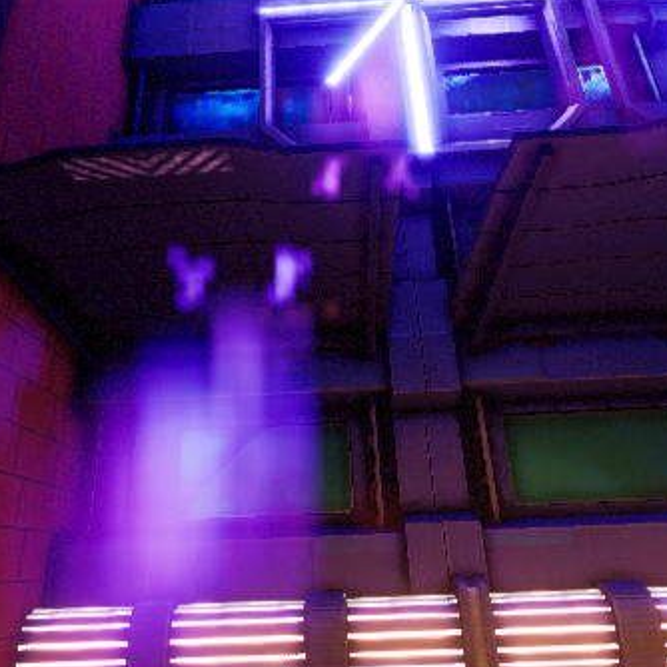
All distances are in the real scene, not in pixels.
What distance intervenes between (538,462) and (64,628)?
5955 mm

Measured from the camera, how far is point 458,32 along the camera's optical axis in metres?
10.4

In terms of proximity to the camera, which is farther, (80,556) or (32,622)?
(80,556)

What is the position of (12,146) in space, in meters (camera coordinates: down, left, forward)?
(-2.12, 3.63, 6.83)

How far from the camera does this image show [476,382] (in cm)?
859

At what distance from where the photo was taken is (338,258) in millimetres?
6869

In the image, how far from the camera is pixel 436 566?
7841 millimetres

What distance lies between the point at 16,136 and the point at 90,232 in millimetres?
2013

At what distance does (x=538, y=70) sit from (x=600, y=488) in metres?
6.98

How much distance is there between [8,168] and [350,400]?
5297mm

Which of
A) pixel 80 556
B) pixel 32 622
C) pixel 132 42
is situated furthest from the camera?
pixel 132 42

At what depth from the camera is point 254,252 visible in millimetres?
6628

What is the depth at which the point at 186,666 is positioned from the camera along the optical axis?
7280mm

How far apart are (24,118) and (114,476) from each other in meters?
4.77

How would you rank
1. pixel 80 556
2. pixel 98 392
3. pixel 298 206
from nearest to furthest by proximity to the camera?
pixel 298 206
pixel 80 556
pixel 98 392

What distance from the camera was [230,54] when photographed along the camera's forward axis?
414 inches

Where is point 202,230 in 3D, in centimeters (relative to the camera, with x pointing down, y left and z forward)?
(-103, 128, 609)

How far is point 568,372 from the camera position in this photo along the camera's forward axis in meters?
8.59

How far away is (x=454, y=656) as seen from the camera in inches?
285

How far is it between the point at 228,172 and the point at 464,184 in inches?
211

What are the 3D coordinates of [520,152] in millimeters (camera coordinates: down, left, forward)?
(-1471, -1494, 4996)

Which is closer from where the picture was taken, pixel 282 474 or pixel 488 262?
pixel 488 262
